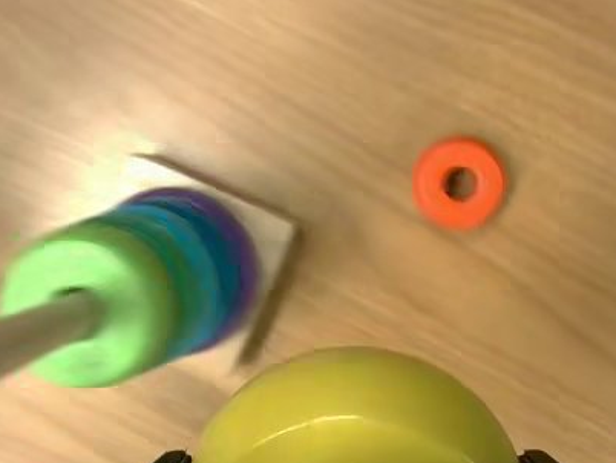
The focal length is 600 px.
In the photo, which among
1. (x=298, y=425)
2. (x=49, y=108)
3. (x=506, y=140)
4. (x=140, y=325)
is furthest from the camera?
(x=49, y=108)

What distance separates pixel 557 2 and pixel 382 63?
8.7 centimetres

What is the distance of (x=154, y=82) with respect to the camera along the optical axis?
11.95 inches

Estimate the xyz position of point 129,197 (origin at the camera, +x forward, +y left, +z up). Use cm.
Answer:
(28.9, 8.4, 1.6)

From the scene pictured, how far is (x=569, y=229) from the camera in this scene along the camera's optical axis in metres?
0.29

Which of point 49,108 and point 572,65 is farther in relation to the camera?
point 49,108

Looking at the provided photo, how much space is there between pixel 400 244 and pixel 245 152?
0.09 meters

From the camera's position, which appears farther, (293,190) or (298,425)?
(293,190)

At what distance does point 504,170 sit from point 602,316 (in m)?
0.09

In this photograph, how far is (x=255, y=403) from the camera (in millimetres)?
82

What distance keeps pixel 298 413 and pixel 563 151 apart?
0.25 meters

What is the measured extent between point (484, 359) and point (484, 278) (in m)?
0.04

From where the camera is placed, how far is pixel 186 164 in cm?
30.6

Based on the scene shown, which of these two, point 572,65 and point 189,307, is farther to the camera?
point 572,65

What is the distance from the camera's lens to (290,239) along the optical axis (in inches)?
11.33

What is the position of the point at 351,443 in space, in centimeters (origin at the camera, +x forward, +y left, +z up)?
(7.5, -0.6, -2.8)

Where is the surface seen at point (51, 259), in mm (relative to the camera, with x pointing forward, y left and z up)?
(189, 79, -9)

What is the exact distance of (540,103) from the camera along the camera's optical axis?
0.28 meters

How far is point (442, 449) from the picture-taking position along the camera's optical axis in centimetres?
7.5

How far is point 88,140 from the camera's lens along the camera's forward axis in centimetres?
31.0

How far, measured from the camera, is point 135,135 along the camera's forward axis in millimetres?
307

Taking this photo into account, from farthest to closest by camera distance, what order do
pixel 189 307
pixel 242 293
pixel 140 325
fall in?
pixel 242 293 > pixel 189 307 > pixel 140 325

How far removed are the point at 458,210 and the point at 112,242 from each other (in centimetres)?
15.5
